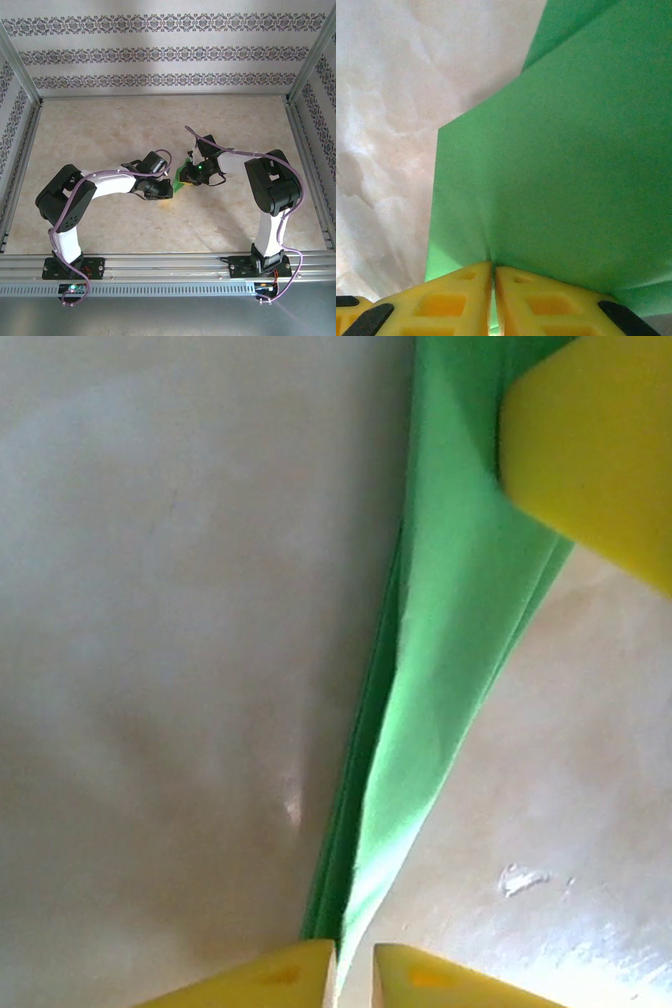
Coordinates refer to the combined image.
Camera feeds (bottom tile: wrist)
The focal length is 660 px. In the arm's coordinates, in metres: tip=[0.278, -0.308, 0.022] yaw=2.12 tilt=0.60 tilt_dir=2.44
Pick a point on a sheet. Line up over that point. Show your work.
Sheet: pixel (448, 644)
Spot straight below the gripper: (329, 949)
Error right in the picture ≈ 0.018 m
Error up in the picture ≈ 0.045 m
Picture right, in the arm's axes = (cos(yaw), sin(yaw)) = (cos(2.12), sin(2.12)) = (-0.522, 0.853)
Picture up, in the arm's axes = (-sin(yaw), cos(yaw)) = (-0.853, -0.522)
Move = error right × picture right + error up × picture up = 0.018 × (-0.522, 0.853) + 0.045 × (-0.853, -0.522) = (-0.048, -0.008) m
New position = tip + move = (0.278, -0.308) + (-0.048, -0.008) = (0.230, -0.316) m
Distance to move = √((-0.048)² + (-0.008)²) = 0.049 m
Already lined up (within 0.02 m)? 0.049 ≥ 0.02, so no
